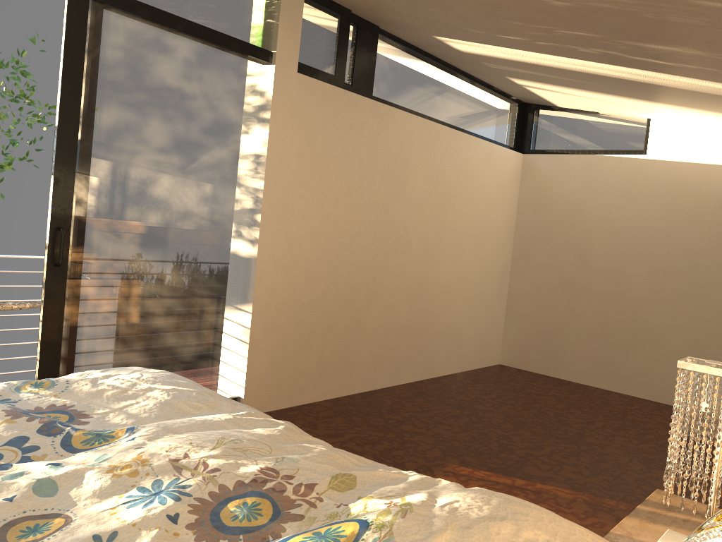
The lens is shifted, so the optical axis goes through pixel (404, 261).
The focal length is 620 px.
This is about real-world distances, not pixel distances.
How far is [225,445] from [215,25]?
97.5 inches

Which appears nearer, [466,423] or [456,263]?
[466,423]

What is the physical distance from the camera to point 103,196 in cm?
281

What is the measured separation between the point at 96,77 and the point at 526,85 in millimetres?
3293

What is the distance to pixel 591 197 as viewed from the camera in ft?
17.6

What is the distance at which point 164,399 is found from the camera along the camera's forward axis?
1.72m

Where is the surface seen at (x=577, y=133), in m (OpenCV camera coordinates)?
(1.55, -1.15, 5.56)

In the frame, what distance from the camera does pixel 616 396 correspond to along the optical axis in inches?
199

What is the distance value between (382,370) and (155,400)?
284cm

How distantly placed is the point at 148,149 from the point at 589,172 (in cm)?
374

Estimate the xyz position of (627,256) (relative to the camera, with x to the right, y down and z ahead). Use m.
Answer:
(1.85, -0.04, 5.18)

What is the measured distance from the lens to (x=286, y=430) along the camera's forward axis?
1.57 meters

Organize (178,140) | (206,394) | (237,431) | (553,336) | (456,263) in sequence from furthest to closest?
(553,336) → (456,263) → (178,140) → (206,394) → (237,431)

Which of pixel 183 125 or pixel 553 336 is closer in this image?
pixel 183 125

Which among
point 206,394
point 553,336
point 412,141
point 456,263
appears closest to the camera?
point 206,394

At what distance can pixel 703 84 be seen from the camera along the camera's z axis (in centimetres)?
366

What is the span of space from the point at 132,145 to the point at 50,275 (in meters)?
0.68

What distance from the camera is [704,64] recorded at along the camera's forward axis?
3.25m

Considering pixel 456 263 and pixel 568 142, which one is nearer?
pixel 456 263

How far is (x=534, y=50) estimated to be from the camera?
3805 mm

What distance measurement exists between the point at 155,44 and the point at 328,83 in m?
1.13

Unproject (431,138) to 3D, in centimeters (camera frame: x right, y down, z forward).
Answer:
(20, -92, 464)

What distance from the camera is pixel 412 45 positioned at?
14.7 ft
